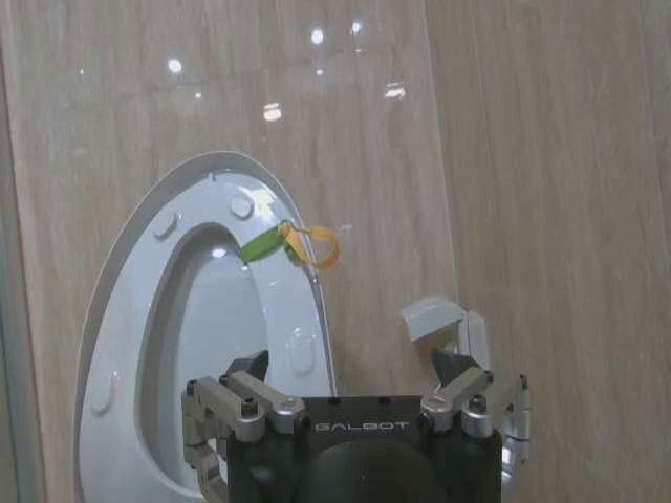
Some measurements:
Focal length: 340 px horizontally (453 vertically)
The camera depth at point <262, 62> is 85 centimetres.
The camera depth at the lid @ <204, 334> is 53 centimetres.
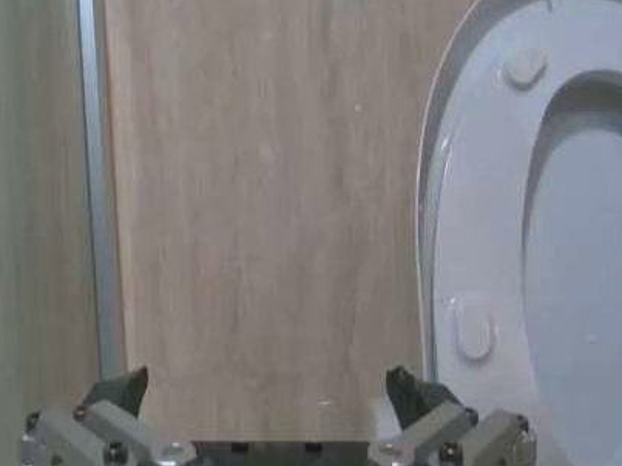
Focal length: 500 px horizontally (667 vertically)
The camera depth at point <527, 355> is 46 centimetres.
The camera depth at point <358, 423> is 82 centimetres.
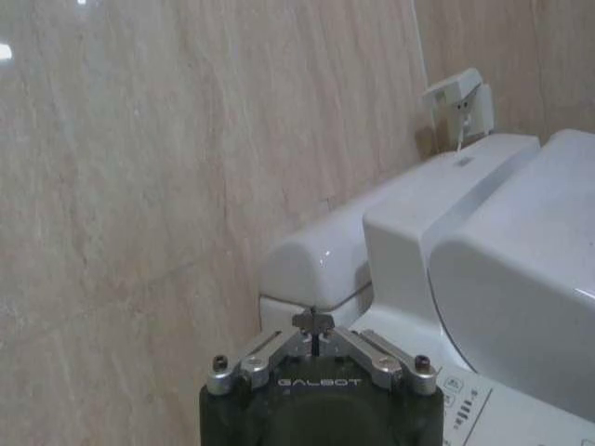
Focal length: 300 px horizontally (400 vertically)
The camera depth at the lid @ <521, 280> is 22 centimetres.
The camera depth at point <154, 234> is 39 centimetres.
